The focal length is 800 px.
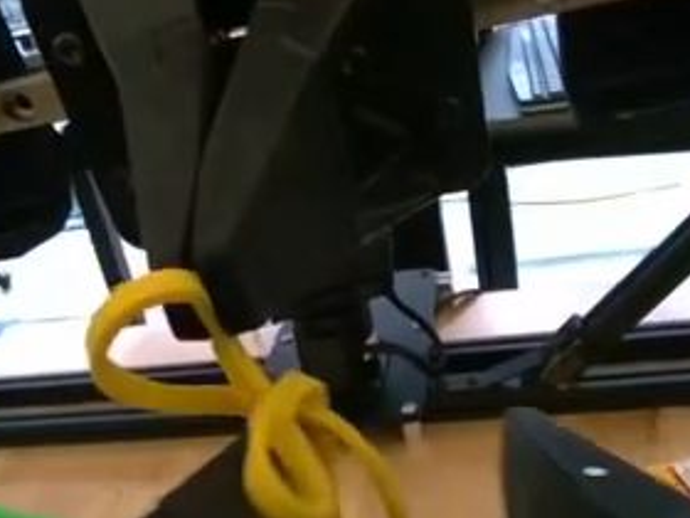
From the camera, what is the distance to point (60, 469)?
56.8 centimetres

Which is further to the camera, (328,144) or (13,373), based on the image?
(13,373)

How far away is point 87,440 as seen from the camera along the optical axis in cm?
59.5

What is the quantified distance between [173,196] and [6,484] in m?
0.545

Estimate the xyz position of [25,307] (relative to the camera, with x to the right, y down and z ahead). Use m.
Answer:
(-1.196, 0.181, 2.949)

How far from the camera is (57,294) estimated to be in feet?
9.896

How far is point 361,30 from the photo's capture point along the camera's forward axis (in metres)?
0.132

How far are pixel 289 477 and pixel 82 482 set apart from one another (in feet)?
1.694

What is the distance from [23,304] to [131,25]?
3.105 meters

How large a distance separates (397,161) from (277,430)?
0.063 meters

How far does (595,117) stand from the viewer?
0.523ft

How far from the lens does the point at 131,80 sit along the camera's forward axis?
11.4 cm

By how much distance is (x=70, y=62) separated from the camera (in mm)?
137

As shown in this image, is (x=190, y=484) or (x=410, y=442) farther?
(x=410, y=442)

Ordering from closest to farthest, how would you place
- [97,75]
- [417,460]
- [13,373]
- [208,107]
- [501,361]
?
[208,107] → [97,75] → [417,460] → [501,361] → [13,373]

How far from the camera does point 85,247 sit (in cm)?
340.2

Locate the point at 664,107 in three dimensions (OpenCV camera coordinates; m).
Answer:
(0.060, -0.028, 0.153)
